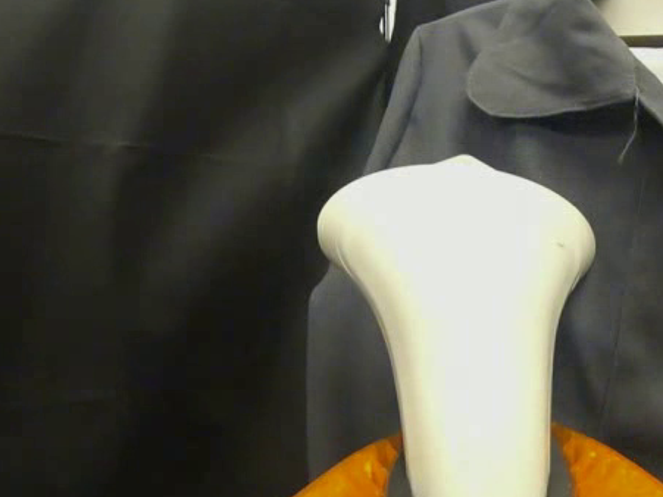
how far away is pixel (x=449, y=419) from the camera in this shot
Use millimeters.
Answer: 110
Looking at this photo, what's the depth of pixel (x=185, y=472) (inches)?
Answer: 25.6
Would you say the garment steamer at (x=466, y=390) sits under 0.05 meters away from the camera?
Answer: nope
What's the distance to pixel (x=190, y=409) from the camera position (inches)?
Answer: 26.5
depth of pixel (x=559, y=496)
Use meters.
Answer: 0.089
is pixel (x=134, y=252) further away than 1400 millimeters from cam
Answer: nope
